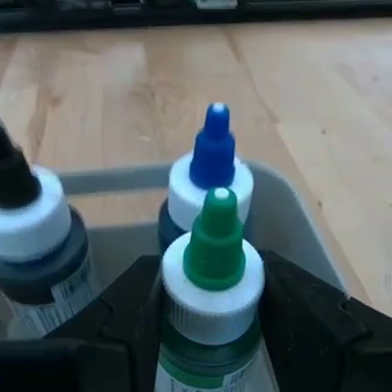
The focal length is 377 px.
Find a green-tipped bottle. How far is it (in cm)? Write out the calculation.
Position in the image: (212, 281)
Edge pixels: (168, 296), (256, 300)
Size in the image = sqrt((256 - 168)^2 + (300 - 296)^2) = 88 px
Actual size ≈ 2.1 cm
Distance = focal length * actual size / size in the image = 377 * 2.1 / 88 = 9.0 cm
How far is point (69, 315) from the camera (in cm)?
13.5
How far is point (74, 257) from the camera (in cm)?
12.3
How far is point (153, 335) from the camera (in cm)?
8.4
